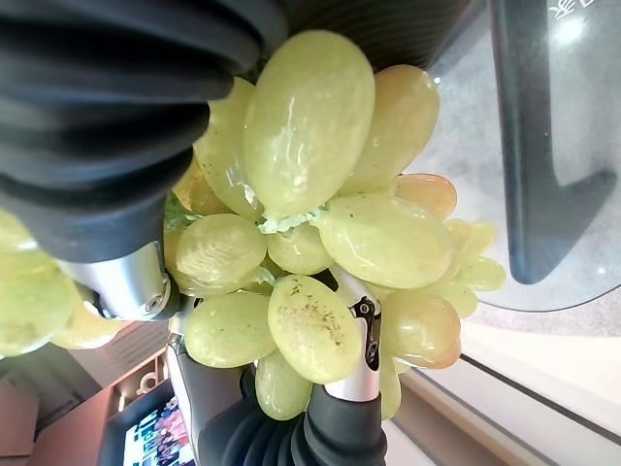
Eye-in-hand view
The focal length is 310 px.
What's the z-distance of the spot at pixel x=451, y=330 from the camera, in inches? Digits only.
4.0
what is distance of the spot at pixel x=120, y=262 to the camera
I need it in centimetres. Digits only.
6.9
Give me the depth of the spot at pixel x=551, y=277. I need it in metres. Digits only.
0.568
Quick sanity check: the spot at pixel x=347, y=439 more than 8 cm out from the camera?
Yes
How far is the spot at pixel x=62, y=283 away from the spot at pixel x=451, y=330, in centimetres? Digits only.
11.7
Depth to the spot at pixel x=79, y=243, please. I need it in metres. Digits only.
0.057
